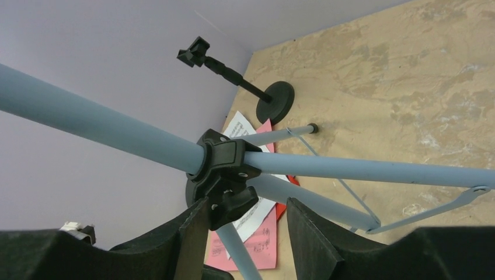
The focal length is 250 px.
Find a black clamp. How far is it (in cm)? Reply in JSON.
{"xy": [217, 183], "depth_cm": 15.2}
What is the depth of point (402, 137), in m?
0.34
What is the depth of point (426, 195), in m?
0.29
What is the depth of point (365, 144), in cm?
37.8
